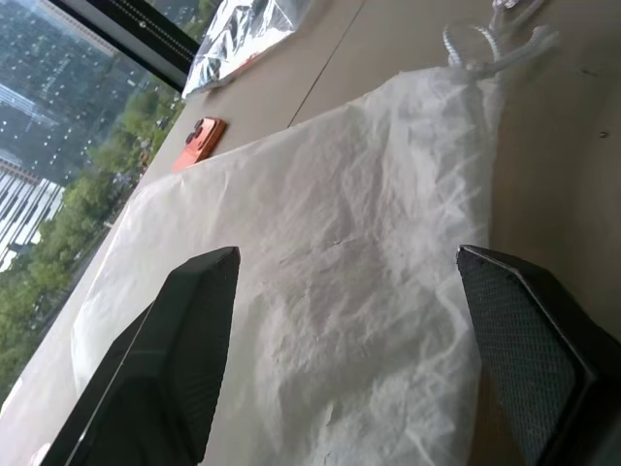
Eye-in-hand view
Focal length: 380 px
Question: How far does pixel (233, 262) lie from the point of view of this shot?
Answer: 98 millimeters.

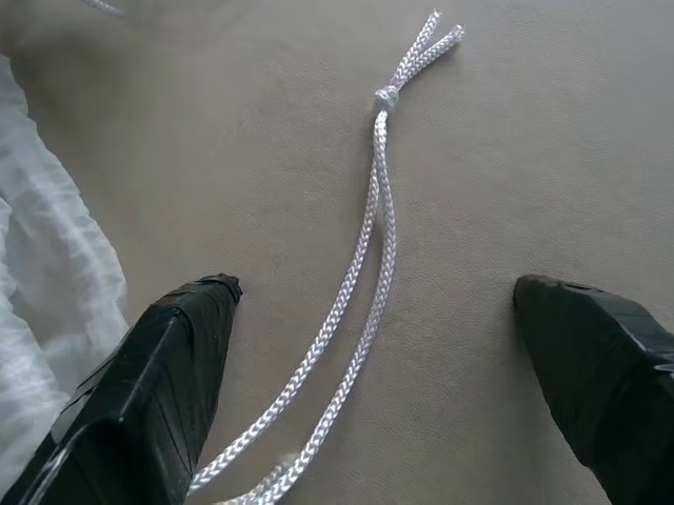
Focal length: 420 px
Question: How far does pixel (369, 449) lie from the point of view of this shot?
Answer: 92 millimeters.

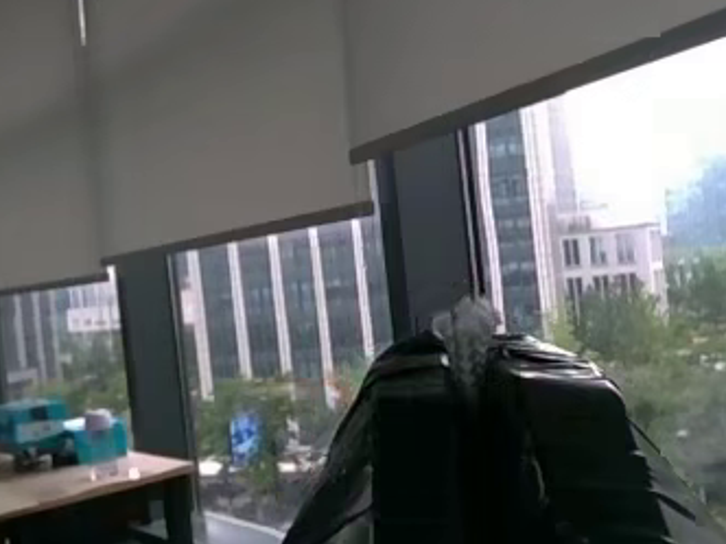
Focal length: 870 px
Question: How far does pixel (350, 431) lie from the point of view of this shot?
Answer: 76 millimeters.

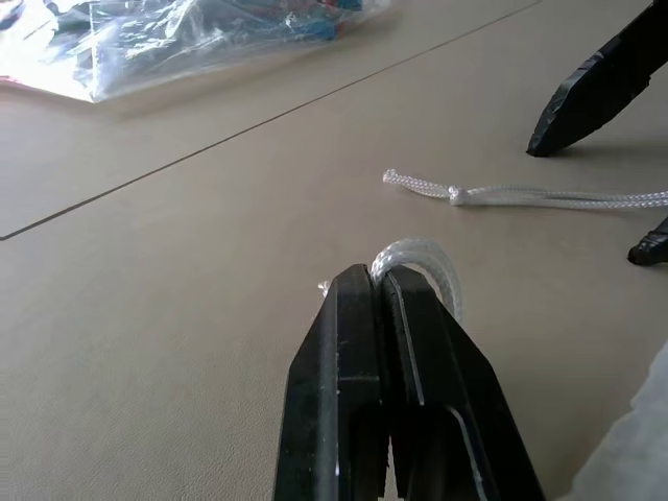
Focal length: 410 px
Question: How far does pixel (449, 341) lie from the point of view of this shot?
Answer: 66 millimeters.

